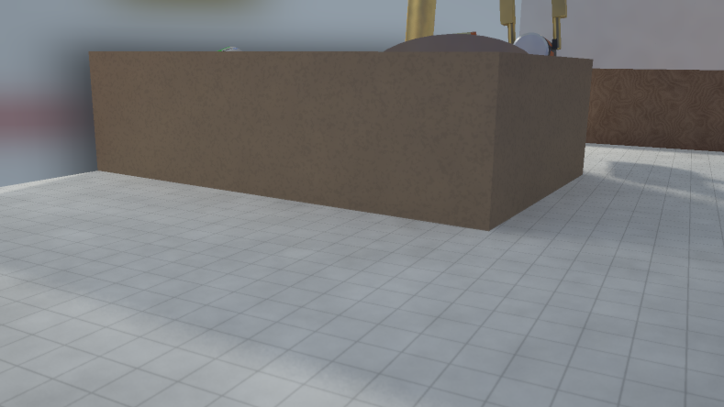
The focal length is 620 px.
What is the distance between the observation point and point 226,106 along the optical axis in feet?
2.47

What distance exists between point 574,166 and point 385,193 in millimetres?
362

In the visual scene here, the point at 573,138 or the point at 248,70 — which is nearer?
the point at 248,70

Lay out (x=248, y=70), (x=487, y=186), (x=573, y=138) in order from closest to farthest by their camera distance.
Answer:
1. (x=487, y=186)
2. (x=248, y=70)
3. (x=573, y=138)

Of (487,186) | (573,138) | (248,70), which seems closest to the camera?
(487,186)

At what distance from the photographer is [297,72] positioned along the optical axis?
687mm

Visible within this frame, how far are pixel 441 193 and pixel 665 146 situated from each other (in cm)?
87.5

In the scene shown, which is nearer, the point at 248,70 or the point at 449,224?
the point at 449,224

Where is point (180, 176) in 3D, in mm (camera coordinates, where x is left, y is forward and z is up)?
(240, 817, 36)

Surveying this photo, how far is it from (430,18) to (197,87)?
72.5 centimetres

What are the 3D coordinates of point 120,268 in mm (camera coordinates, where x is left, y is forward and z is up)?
(186, 479, -50)

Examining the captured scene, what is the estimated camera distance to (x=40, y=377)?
12.28 inches

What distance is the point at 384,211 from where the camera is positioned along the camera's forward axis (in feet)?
2.16

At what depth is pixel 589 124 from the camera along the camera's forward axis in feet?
4.43

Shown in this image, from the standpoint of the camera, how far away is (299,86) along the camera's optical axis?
0.69m

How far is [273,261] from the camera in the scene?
0.50 metres

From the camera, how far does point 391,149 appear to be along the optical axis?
64.2 centimetres

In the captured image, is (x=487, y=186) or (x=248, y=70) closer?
(x=487, y=186)

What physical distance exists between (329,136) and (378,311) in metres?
0.32

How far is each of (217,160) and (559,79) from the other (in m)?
0.43

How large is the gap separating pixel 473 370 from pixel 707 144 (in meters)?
1.15

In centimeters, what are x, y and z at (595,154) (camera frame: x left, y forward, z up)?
(-43.8, 115.6, 9.2)

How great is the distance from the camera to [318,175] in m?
0.70
